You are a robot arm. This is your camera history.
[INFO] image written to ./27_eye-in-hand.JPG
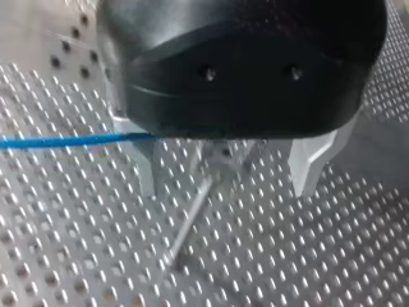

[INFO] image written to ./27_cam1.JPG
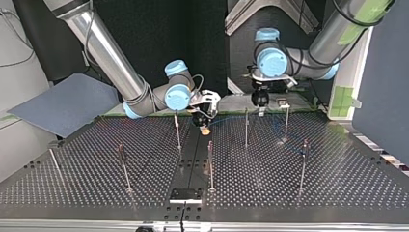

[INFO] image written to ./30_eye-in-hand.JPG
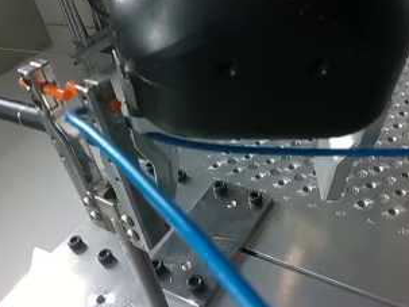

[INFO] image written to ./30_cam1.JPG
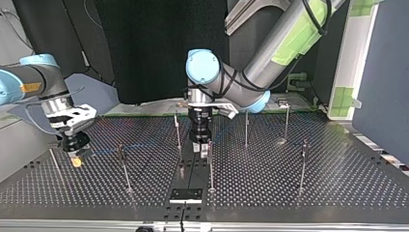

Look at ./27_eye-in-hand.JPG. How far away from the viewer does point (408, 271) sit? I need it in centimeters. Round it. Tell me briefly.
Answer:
Point (408, 271) appears at a camera distance of 37 cm.
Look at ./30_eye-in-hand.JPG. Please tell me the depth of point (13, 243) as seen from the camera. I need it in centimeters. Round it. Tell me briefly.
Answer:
Point (13, 243) sits 136 cm from the camera.
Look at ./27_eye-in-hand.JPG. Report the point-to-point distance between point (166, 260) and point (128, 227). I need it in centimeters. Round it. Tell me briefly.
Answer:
Measured in 3D, the distance from point (166, 260) to point (128, 227) is 4 cm.
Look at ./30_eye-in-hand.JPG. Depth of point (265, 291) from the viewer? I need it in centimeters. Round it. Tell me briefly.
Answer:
Point (265, 291) has a depth from the camera of 24 cm.
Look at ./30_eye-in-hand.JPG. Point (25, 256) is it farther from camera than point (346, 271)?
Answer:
yep
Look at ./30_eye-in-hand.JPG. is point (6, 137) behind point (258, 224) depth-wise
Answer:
yep
